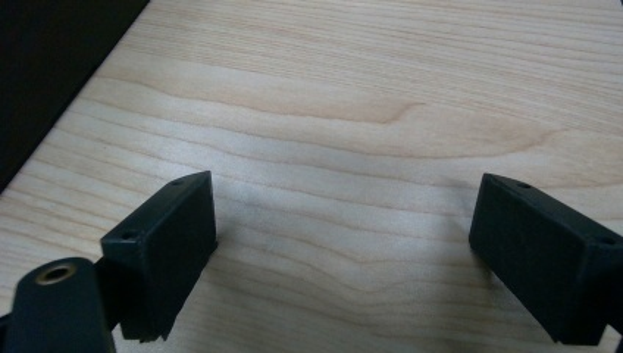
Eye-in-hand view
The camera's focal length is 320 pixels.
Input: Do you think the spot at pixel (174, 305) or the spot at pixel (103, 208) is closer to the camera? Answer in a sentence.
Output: Out of the spot at pixel (174, 305) and the spot at pixel (103, 208), closest to the camera is the spot at pixel (174, 305).
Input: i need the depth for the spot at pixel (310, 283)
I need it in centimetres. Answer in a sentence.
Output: In this image, the depth of the spot at pixel (310, 283) is roughly 9.5 centimetres.
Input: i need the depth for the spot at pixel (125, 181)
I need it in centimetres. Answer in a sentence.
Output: In this image, the depth of the spot at pixel (125, 181) is roughly 11.0 centimetres.
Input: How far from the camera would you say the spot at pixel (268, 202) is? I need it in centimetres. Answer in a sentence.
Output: Relative to the camera, the spot at pixel (268, 202) sits at a depth of 10.7 centimetres.
